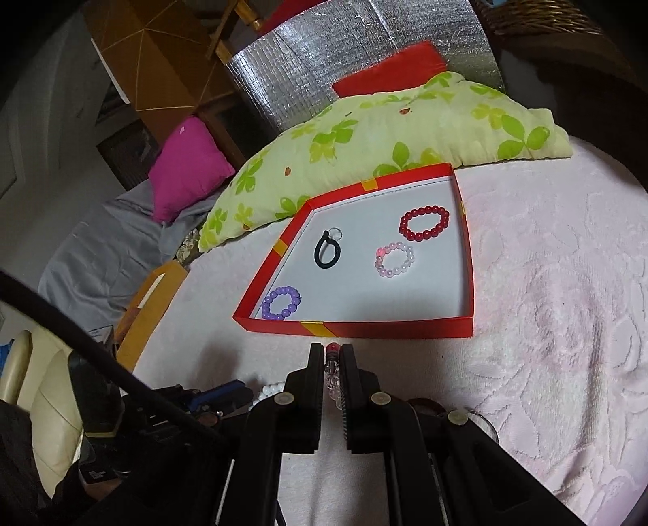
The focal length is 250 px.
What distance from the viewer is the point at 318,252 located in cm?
33.4

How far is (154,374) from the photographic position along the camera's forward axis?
1.228 ft

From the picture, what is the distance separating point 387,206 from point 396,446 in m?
0.335

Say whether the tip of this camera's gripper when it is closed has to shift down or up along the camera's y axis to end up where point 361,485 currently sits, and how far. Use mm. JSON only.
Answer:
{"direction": "down", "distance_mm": 108}

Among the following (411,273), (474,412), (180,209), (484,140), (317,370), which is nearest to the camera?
(317,370)

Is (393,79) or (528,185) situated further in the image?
(393,79)

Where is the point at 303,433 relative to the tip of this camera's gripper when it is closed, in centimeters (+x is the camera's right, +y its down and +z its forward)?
(-0.9, 1.0, -6.1)

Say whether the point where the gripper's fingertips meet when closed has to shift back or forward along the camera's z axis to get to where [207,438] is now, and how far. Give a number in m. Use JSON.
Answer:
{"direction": "back", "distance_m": 0.073}

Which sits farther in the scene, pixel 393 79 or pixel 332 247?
pixel 393 79

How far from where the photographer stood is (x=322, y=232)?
38.1 cm

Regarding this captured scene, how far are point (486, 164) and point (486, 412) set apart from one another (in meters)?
0.375

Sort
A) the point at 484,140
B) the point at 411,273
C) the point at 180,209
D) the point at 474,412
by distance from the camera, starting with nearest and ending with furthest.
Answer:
1. the point at 474,412
2. the point at 411,273
3. the point at 484,140
4. the point at 180,209

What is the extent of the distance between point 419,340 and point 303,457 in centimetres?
13.9

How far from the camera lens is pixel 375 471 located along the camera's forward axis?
5.47 inches

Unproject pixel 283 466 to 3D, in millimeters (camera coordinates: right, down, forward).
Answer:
(-38, 156, 170)

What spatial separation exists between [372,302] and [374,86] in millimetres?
810

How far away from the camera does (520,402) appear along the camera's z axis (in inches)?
4.69

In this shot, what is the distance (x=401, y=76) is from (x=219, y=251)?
2.632 feet

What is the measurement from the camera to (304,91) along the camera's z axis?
0.778 meters

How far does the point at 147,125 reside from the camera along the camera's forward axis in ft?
2.582

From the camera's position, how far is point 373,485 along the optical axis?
13.2 cm

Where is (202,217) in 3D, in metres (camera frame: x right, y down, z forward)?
(-0.434, -0.233, 0.762)

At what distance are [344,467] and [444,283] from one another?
18.2cm

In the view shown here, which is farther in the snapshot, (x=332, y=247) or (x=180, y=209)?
(x=180, y=209)

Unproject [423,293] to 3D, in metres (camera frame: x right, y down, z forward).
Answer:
(0.089, 0.007, 0.221)

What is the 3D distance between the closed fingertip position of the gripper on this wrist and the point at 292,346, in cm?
13.9

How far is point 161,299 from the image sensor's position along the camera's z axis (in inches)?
21.86
